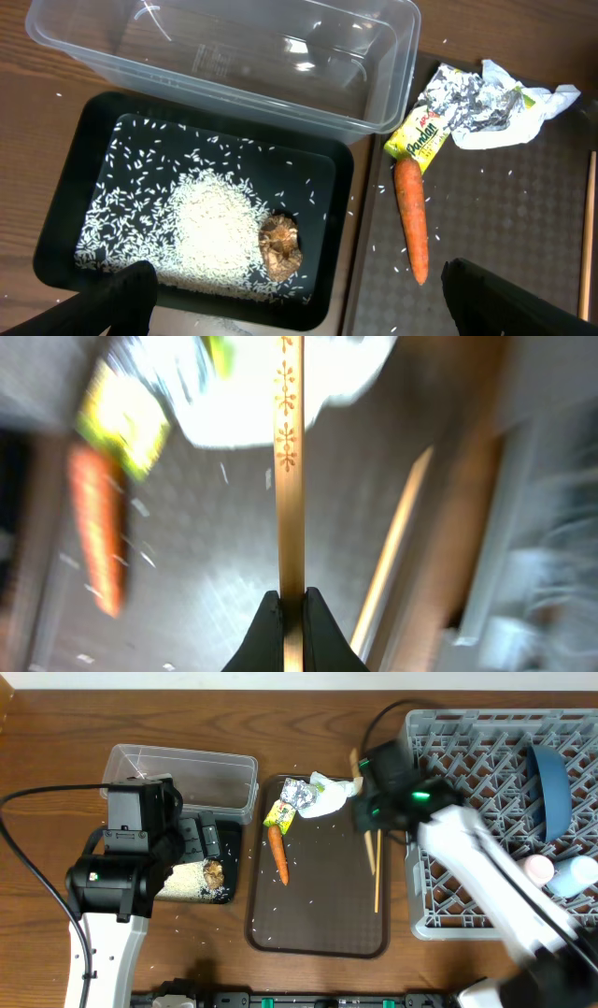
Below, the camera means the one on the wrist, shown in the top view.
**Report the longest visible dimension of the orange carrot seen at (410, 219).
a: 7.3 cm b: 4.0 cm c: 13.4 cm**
c

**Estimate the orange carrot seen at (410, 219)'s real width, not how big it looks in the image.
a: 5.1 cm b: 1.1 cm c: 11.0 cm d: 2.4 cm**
d

